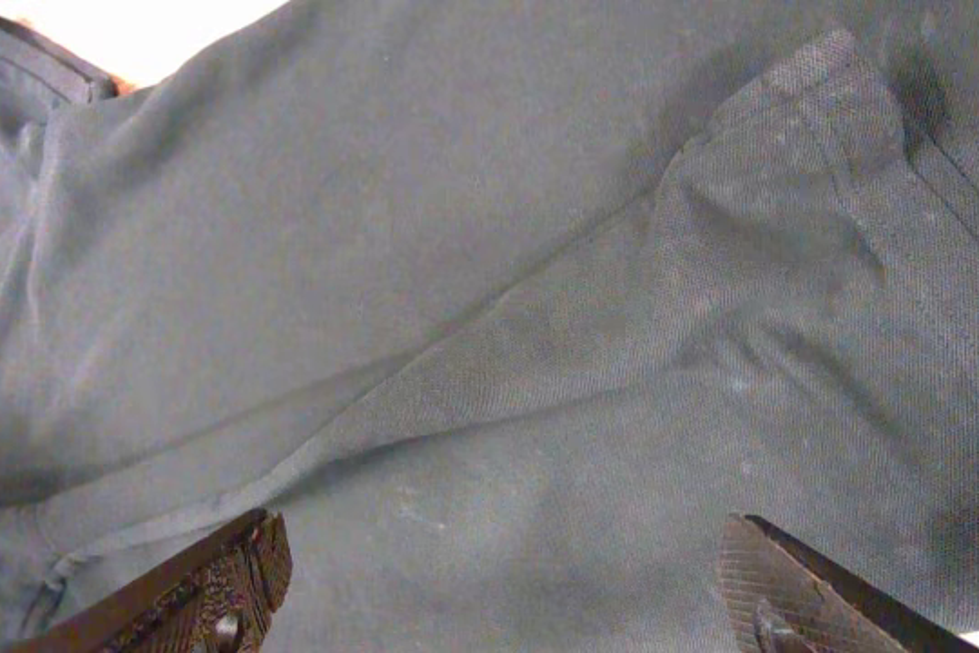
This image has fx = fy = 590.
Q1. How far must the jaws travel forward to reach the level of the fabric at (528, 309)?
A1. Looking down the gripper's axis, the fingertips are behind the fabric at (528, 309) by 12.1 cm.

